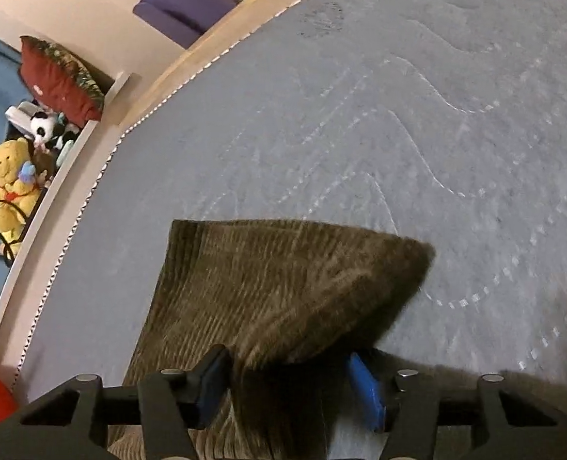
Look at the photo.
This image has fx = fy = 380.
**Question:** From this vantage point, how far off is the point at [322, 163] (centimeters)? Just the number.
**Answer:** 23.5

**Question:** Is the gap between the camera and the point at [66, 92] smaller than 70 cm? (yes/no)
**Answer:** no

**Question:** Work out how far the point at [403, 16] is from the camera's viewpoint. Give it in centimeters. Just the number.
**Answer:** 25.0

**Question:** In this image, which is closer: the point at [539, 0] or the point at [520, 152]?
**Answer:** point at [520, 152]

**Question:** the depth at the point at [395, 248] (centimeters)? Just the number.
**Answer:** 15.0

